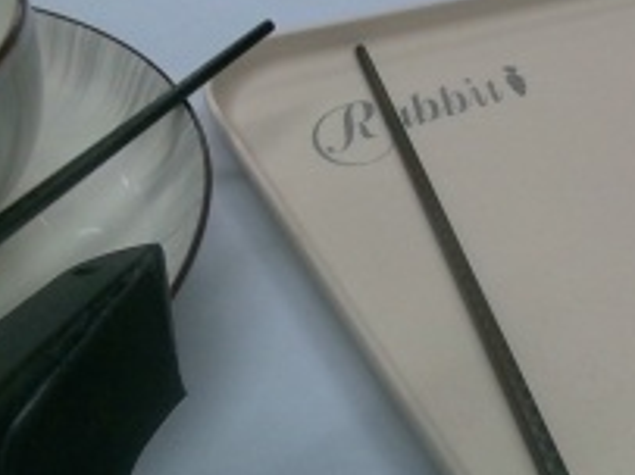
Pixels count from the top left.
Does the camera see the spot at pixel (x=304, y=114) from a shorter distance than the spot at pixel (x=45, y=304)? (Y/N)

N

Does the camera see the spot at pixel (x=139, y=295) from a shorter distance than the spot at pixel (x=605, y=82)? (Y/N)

Y

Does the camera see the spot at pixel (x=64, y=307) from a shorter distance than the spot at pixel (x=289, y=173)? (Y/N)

Y

